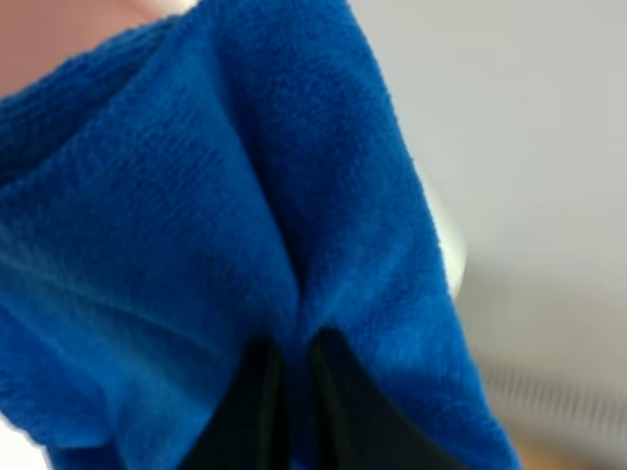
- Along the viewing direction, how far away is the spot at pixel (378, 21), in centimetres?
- Somewhere near 34.7 cm.
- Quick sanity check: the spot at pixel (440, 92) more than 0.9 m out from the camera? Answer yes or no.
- no
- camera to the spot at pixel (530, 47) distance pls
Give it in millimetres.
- About 357 mm from the camera.
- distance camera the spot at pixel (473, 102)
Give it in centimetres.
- About 39.7 cm from the camera.
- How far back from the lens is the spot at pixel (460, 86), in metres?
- It's 0.389 m away.
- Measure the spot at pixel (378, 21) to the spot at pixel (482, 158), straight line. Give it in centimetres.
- Straight line: 13.2 cm.
